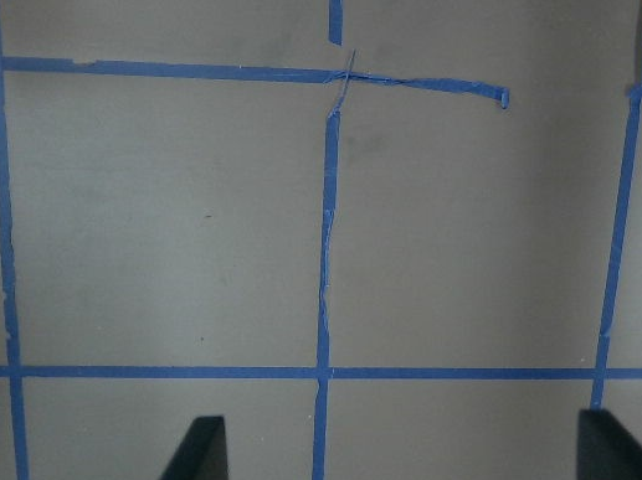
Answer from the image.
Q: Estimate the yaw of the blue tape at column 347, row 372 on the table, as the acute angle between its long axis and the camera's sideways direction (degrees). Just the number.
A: 1
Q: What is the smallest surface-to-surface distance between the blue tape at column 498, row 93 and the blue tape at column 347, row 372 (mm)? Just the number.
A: 218
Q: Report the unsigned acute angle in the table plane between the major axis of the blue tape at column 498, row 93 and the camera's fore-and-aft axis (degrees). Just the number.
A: 83
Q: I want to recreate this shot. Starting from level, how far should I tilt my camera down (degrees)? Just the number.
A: 76
